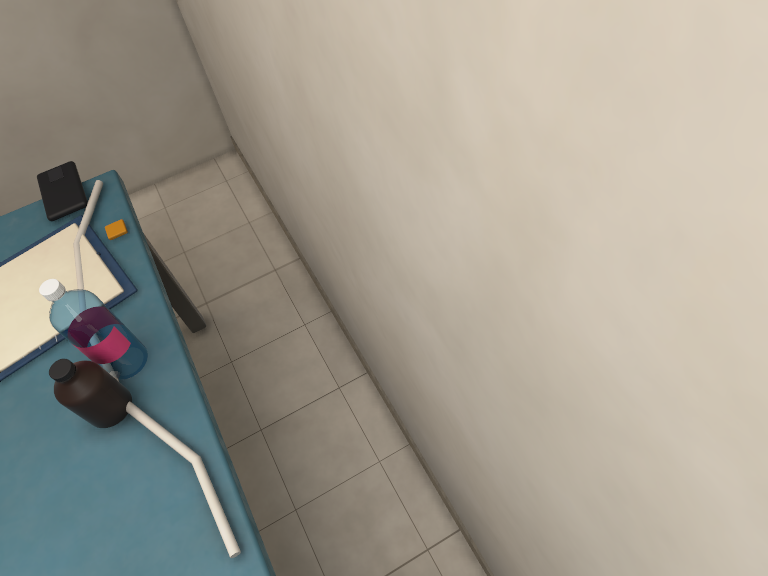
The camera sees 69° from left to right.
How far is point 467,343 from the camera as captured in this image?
764mm

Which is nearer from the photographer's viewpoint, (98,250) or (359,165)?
(359,165)

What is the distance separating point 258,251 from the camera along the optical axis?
2.35 meters

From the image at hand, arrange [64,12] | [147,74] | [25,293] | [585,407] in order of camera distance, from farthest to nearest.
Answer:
[147,74]
[64,12]
[25,293]
[585,407]

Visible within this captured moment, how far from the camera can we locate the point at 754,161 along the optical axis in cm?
24.8

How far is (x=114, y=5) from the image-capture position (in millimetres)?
2027

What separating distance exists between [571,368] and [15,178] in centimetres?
251.2

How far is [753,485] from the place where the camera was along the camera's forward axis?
0.35 metres

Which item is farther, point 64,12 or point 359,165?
point 64,12

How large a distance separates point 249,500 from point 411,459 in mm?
532

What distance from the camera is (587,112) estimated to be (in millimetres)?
331

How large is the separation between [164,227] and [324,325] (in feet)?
3.02

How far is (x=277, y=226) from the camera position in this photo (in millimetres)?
2421

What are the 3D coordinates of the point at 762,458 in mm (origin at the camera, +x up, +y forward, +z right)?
(-101, 333, 224)

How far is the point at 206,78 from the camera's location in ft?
7.85

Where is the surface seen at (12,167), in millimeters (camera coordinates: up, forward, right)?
(485, 2265, -1496)

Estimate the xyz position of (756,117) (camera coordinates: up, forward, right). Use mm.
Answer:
(72, 237, 157)

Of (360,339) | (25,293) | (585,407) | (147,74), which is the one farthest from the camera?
(147,74)

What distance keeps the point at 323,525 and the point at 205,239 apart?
130.3cm

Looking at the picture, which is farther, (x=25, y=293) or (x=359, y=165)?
(x=25, y=293)

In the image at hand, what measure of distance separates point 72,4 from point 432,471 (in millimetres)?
1993

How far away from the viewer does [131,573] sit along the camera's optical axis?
1008 mm

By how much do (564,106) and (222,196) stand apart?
2381 millimetres
